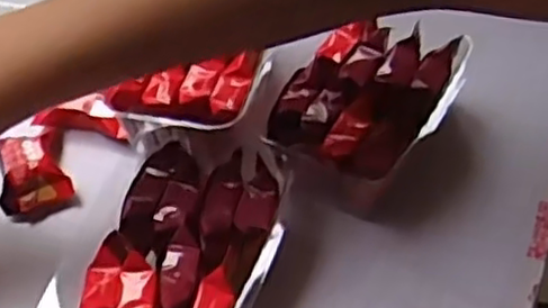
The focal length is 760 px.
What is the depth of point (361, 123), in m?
0.385
